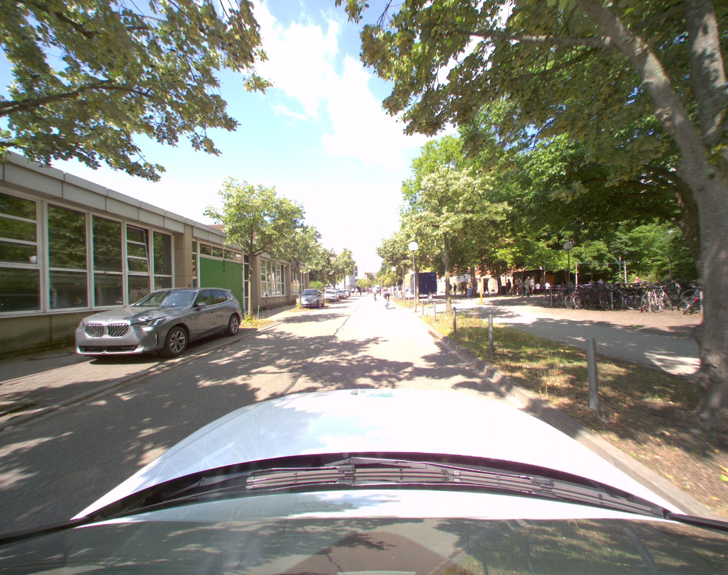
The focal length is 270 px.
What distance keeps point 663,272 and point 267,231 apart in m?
34.2

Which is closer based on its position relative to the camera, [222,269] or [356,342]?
[356,342]

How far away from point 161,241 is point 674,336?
58.7ft

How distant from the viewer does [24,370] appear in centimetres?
556

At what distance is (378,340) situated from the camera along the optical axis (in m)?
7.93

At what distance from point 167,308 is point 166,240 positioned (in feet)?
23.8

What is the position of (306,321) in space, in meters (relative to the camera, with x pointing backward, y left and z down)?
(-13.27, 3.06, 1.73)

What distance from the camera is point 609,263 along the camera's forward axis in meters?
29.5

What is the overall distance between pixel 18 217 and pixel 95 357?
166 inches

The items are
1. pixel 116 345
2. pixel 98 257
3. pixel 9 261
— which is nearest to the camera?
pixel 116 345

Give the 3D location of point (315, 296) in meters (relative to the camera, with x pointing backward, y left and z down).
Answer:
(-22.09, 4.35, 0.81)

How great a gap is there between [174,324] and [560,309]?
14.9 meters

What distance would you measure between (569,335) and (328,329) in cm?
749

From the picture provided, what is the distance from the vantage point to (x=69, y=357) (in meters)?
6.77

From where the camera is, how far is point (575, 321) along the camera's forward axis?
8.94 metres

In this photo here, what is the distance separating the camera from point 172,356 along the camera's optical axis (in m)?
6.38

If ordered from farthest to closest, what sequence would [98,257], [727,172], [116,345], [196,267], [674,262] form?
[674,262] → [196,267] → [98,257] → [116,345] → [727,172]

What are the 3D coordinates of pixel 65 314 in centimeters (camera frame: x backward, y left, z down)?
(-770, 857, 78)

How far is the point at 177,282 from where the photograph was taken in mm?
12204

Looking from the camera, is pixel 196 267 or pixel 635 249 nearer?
pixel 196 267

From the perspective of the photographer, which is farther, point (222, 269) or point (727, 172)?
point (222, 269)

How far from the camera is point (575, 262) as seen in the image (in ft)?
83.3

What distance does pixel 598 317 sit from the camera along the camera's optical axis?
9.51m
